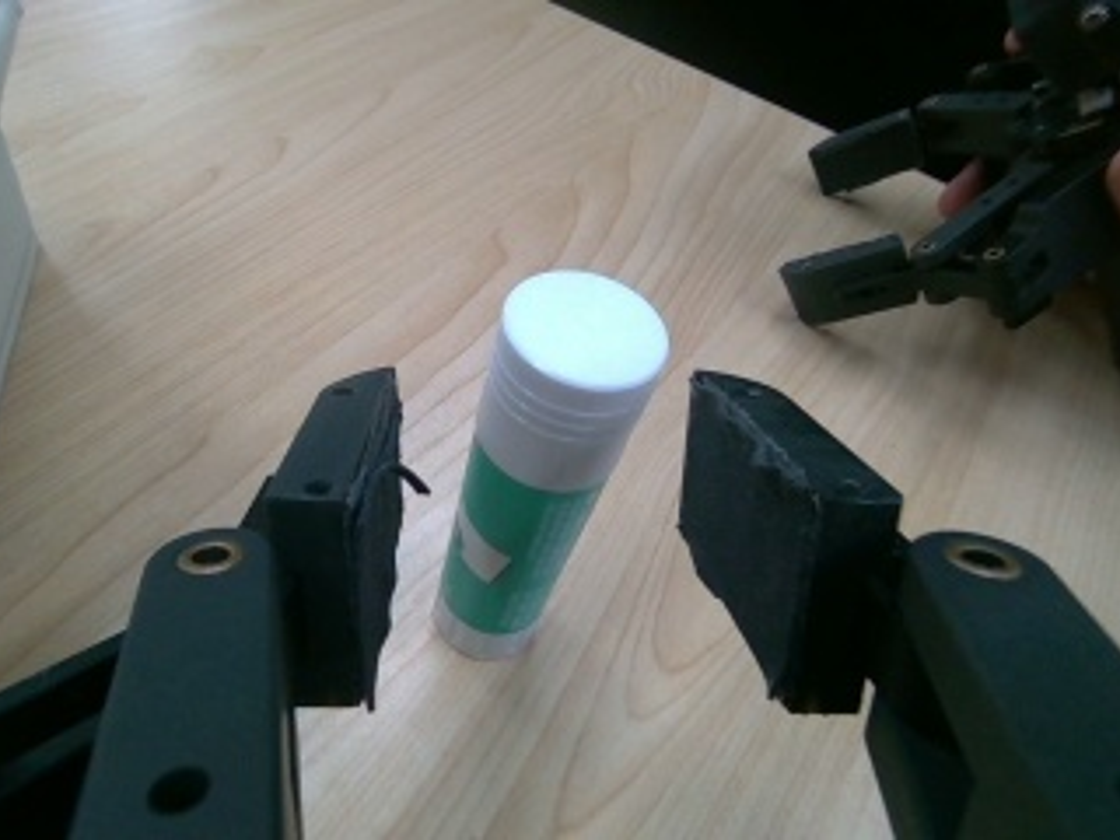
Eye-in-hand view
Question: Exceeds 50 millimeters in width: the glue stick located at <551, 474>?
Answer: No

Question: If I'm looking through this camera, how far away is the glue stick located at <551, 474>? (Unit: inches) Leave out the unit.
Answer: 4.7

